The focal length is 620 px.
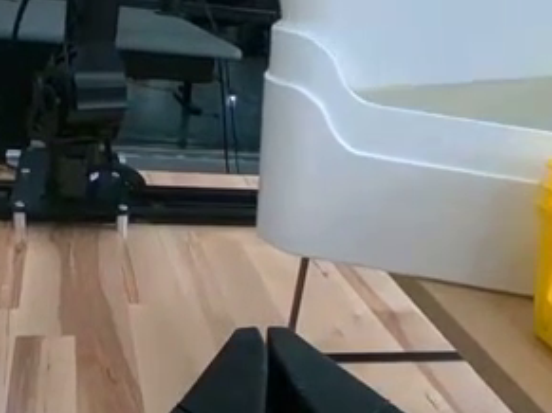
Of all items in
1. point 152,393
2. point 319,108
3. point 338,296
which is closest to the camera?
point 319,108

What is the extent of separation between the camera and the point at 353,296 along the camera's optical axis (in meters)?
0.60

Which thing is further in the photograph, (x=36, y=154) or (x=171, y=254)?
(x=36, y=154)

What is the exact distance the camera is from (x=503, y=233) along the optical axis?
0.933 ft

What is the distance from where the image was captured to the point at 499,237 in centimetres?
28.5

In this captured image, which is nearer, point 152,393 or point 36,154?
point 152,393

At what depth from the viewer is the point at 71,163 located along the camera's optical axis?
639mm

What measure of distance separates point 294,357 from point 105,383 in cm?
35.9

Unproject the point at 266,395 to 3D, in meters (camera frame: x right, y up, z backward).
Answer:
(-0.001, -0.024, -0.078)

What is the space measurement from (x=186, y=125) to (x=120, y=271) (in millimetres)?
2964

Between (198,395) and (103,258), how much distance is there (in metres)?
0.54

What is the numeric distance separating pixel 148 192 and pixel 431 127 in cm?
50.4

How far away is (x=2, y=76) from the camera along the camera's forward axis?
3.031 ft

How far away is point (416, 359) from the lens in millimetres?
512

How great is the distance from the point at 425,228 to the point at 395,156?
3.7 cm

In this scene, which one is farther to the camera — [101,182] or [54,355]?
[101,182]

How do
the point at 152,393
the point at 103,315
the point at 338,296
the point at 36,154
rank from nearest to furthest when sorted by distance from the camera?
1. the point at 152,393
2. the point at 103,315
3. the point at 338,296
4. the point at 36,154

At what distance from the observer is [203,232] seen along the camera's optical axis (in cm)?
68.3

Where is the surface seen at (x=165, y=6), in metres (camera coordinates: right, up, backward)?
(-0.282, 0.504, -1.573)

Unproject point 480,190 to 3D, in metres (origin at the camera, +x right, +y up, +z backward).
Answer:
(0.087, 0.006, -0.276)

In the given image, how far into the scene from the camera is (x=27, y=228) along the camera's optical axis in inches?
24.37

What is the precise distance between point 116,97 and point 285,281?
0.25 m

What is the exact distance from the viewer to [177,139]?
136.35 inches
